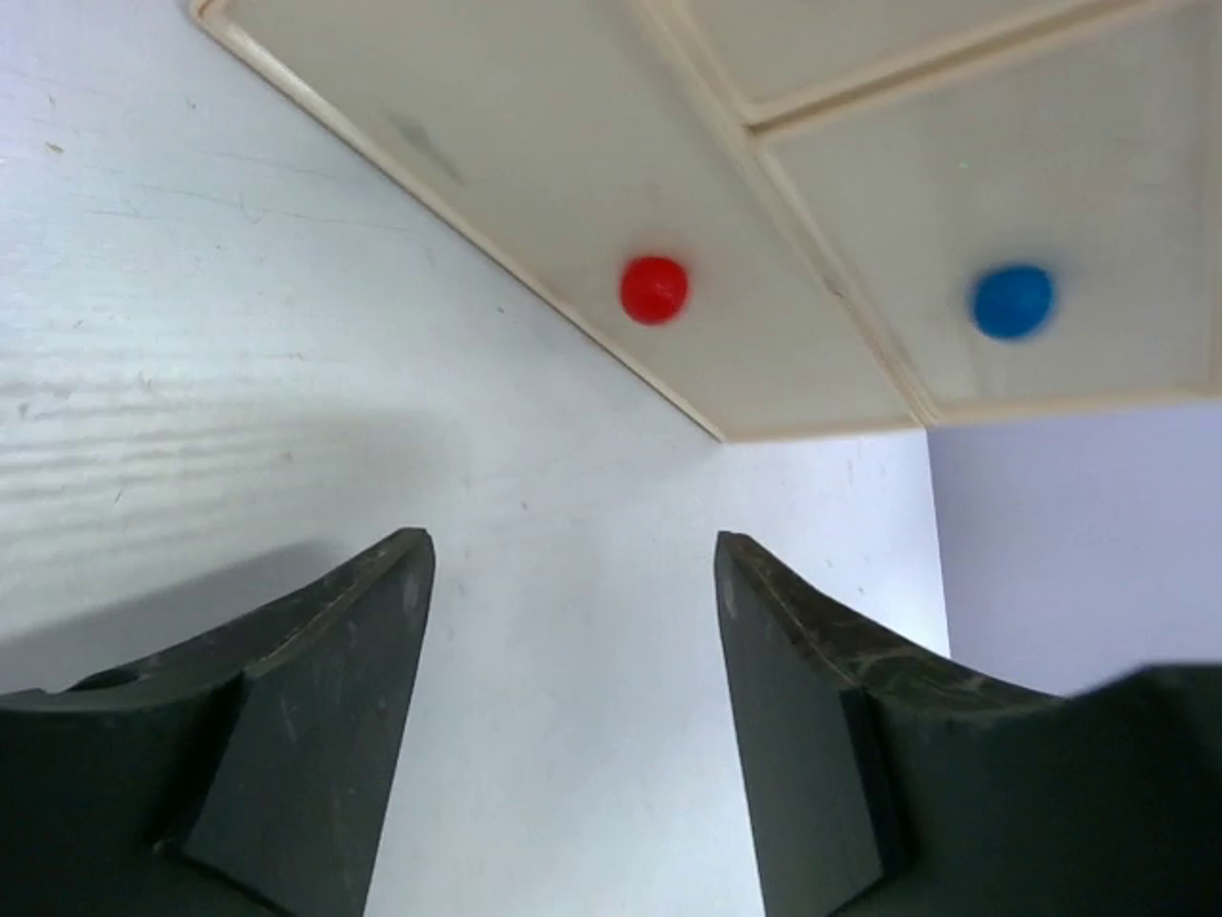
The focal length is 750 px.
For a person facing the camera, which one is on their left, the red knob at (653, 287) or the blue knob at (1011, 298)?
the blue knob
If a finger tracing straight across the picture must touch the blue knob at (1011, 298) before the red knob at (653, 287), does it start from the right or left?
right
